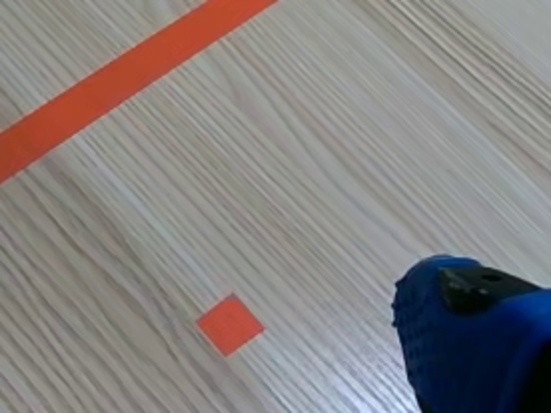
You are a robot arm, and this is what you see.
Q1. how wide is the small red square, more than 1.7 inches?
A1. no

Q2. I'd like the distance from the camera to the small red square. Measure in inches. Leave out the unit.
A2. 12.2

